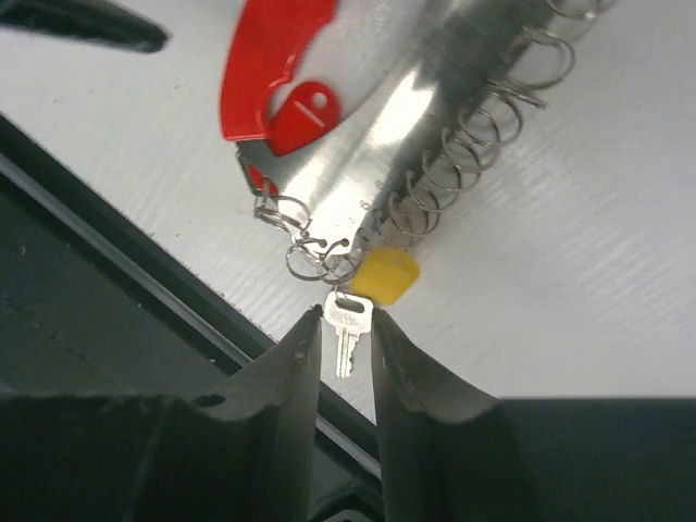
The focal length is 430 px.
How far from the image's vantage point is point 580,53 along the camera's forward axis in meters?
0.142

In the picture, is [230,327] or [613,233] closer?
[613,233]

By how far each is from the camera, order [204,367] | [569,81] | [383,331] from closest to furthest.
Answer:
[383,331] < [569,81] < [204,367]

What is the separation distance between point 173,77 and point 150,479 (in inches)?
6.97

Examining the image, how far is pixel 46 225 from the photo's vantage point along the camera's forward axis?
215mm

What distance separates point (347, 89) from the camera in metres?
0.160

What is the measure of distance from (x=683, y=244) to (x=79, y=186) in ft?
0.875

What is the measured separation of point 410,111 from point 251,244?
92 millimetres

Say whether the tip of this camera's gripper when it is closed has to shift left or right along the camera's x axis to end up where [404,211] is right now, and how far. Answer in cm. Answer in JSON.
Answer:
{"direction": "right", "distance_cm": 2.5}

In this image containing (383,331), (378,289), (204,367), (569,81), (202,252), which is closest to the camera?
(383,331)

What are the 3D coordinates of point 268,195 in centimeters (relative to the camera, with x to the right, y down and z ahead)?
(-3.4, -3.0, 18.3)

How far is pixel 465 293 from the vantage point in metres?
0.188

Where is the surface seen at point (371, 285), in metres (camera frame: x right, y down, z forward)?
(0.011, 0.009, 0.183)

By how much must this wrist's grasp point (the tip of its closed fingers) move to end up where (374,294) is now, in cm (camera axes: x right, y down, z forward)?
(1.4, -0.4, 3.7)

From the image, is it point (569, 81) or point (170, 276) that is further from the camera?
point (170, 276)

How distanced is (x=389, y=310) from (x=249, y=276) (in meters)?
0.070

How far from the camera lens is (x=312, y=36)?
152 mm

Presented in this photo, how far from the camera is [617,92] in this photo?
14.5cm

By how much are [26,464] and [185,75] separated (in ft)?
0.562

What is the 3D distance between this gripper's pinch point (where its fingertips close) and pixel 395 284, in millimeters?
40

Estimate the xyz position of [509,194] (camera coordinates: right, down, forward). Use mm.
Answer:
(65, -28, 166)

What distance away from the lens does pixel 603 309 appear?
7.10 inches

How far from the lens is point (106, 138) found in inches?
7.35

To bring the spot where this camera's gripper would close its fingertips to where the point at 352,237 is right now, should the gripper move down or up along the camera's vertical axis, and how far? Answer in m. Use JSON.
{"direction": "up", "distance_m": 0.029}

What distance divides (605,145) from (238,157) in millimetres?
143

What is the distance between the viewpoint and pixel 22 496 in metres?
0.028
